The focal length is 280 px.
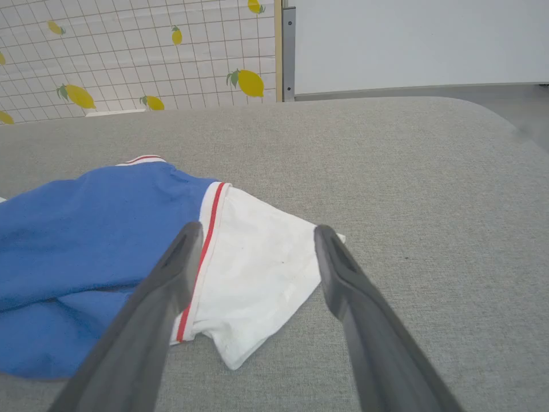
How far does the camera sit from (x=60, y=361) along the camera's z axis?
171mm

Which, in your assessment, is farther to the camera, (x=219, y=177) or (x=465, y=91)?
(x=465, y=91)

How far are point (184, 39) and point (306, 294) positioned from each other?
743 millimetres

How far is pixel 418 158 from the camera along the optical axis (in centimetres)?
31.7

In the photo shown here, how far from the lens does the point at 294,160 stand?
12.29 inches

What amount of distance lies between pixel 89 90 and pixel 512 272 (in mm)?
997

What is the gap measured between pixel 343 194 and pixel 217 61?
2.096ft

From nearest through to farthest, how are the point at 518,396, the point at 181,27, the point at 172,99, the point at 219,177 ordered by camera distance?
1. the point at 518,396
2. the point at 219,177
3. the point at 181,27
4. the point at 172,99

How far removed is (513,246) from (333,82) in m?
0.85

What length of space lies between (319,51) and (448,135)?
683 millimetres

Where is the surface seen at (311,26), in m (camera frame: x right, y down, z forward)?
(0.111, -0.540, 0.845)

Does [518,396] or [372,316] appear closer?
[372,316]

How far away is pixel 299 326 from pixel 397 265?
0.09 metres

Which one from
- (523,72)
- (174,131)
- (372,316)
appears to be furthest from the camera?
(523,72)

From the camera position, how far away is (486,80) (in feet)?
3.25

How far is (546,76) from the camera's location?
98.3 cm

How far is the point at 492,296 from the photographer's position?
211mm

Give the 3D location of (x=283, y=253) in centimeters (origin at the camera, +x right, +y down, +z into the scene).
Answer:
(0.7, 3.9, 22.6)

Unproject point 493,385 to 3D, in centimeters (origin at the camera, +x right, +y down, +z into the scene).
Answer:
(13.2, 10.8, 17.4)

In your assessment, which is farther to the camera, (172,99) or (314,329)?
(172,99)

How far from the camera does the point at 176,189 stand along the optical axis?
10.19 inches

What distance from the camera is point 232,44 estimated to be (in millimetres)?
714

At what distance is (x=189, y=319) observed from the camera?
18.8 cm
